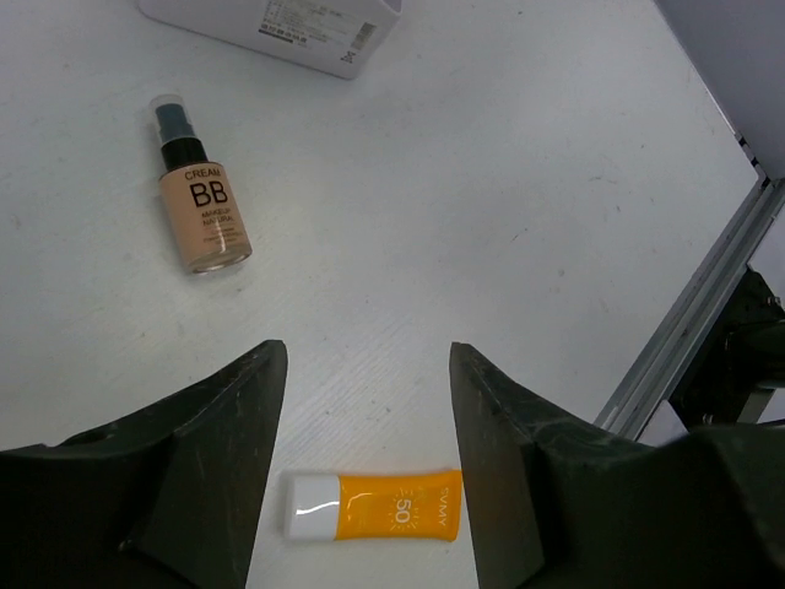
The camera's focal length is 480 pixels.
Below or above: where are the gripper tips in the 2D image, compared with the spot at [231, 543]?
above
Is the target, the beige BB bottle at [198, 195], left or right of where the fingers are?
left
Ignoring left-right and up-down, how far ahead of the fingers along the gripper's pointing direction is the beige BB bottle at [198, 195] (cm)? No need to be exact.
12 cm
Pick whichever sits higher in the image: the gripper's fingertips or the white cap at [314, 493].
the gripper's fingertips
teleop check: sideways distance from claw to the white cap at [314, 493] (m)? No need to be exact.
left 0.03 m
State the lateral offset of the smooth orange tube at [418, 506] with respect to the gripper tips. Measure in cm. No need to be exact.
right 3 cm
